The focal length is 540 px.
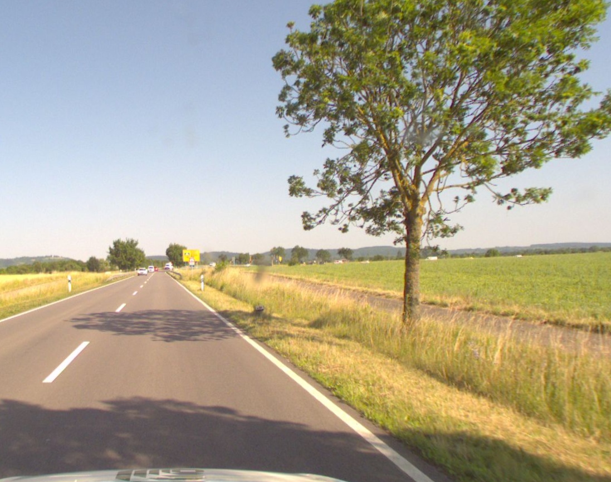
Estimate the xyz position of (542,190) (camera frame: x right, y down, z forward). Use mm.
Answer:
(3367, -730, 9521)

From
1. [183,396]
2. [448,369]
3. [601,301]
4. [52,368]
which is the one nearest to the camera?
[183,396]

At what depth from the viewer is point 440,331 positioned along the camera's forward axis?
450 inches

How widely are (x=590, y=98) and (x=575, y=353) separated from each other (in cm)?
393

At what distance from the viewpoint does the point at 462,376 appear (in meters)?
8.51

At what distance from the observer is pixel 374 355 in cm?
1036

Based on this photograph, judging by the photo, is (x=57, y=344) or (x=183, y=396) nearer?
(x=183, y=396)

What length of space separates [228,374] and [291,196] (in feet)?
15.8

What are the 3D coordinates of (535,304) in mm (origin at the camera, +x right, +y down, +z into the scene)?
(6418, 1916, 18467)

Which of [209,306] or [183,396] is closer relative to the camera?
[183,396]

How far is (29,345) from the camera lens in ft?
31.9

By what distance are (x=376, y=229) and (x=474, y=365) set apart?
6.94 m

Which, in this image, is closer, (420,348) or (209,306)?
(420,348)

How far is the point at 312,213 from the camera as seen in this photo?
12878 millimetres

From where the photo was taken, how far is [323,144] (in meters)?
12.7

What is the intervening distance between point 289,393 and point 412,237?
6198 mm

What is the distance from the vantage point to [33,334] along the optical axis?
1136 centimetres

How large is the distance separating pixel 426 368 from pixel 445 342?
1.51 metres

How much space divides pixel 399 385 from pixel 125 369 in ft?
12.5

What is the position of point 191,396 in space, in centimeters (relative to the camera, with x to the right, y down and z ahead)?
(-132, 179, 612)

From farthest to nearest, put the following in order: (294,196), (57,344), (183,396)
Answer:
(294,196) → (57,344) → (183,396)

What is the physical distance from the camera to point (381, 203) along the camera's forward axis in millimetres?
14360

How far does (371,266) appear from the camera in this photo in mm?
52308
